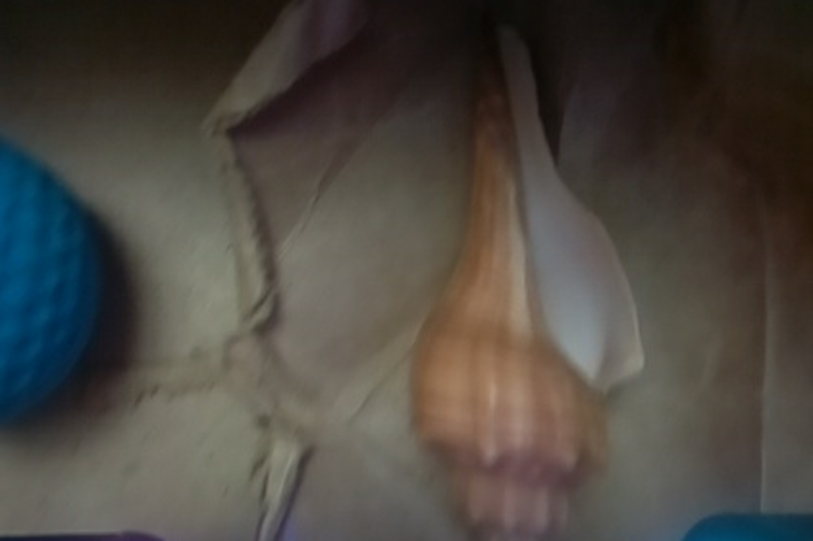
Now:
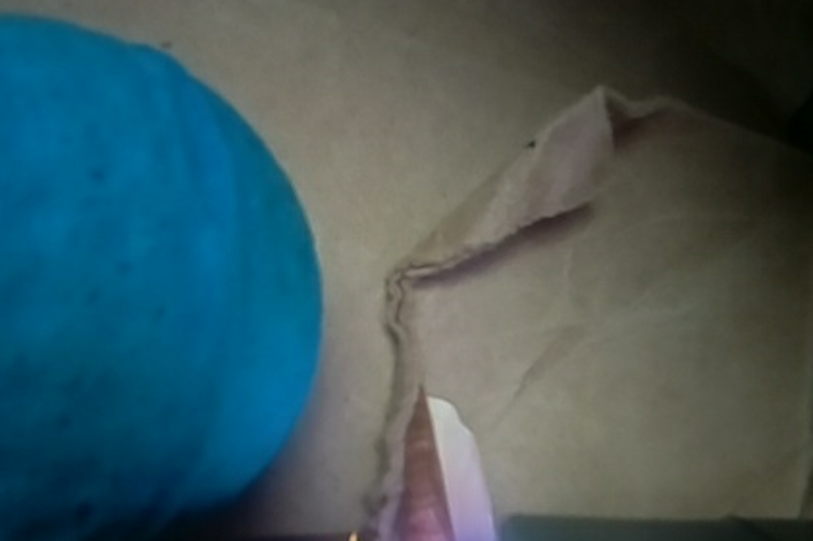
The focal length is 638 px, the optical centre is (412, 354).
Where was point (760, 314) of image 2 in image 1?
[480, 104]
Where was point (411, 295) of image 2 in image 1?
[219, 161]
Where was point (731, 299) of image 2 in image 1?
[453, 99]
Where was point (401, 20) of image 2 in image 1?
out of view
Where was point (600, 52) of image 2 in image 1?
out of view
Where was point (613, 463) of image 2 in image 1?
[388, 236]
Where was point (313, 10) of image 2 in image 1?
out of view
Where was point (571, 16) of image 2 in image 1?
out of view
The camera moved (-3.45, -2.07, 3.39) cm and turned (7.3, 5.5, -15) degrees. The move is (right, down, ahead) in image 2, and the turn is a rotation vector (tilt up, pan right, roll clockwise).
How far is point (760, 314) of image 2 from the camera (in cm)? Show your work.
In image 1: (480, 104)
Lens distortion: small
Without the rotation = (480, 104) rotated by (-7.3, -5.5, 15) degrees = (467, 212)
Shift in x = 467 - 760 = -293 px
Pixels from centre = 467 - 412 = 55 px
Depth = (focal length × move right - pixels from centre × move ahead) / shift = (638 × (-3.45) - 55 × 3.39) / (-293) = (-2201.1 - 186.45) / (-293) = -2387.55 / (-293) = 8.1 cm
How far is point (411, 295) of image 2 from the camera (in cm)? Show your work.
In image 1: (219, 161)
Lens distortion: small
Without the rotation = (219, 161) rotated by (-7.3, -5.5, 15) degrees = (205, 191)
Shift in x = 205 - 411 = -206 px
Pixels from centre = 205 - 412 = -207 px
Depth = (focal length × move right - pixels from centre × move ahead) / shift = (638 × (-3.45) - (-207) × 3.39) / (-206) = (-2201.1 - (-701.73)) / (-206) = -1499.37 / (-206) = 7.3 cm
